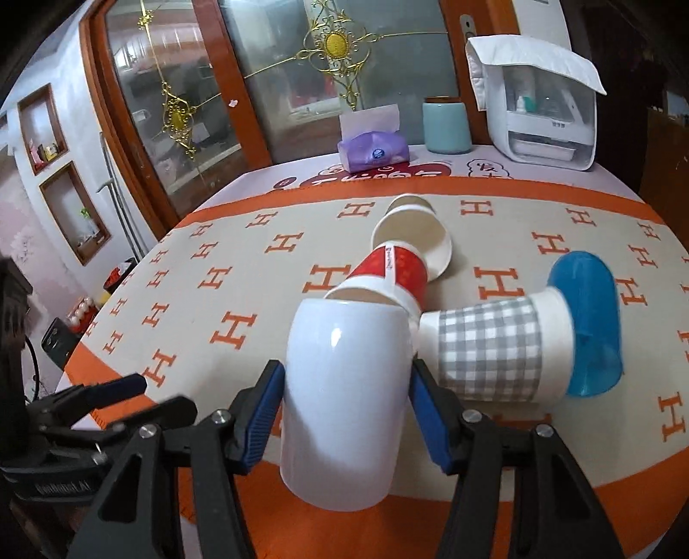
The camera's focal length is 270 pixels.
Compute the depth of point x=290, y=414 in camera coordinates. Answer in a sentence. Relative to the camera, point x=290, y=414 sits at a depth of 9.9 cm.
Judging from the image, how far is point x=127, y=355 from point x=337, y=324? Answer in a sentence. The distance separating point x=127, y=355 and point x=337, y=324 is roughly 35.0 cm.
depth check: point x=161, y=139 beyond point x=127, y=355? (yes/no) yes
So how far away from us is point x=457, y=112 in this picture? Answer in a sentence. Point x=457, y=112 lies at roughly 42.4 cm from the camera.
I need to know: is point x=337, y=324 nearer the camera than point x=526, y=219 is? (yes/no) yes
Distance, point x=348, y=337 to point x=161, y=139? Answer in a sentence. The 3D distance between point x=348, y=337 and point x=161, y=139 comes to 128.1 cm.
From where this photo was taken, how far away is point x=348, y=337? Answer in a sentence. The z-distance from the camera to point x=348, y=337 is 9.0 cm.
